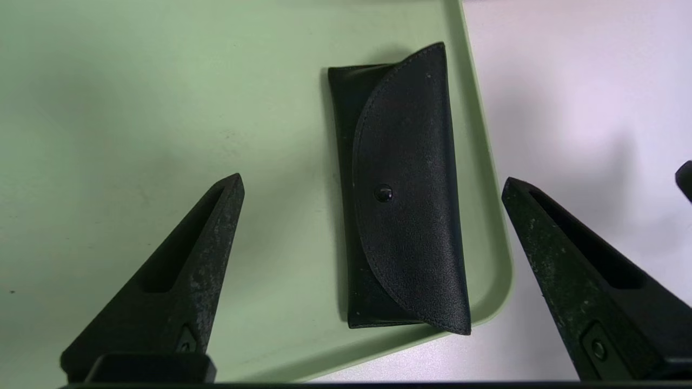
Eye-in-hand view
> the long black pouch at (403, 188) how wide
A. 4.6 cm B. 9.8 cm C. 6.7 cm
C
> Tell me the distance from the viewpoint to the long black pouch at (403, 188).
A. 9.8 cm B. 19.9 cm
B
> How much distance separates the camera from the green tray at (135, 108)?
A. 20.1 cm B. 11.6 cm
A
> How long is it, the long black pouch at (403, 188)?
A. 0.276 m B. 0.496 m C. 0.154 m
C
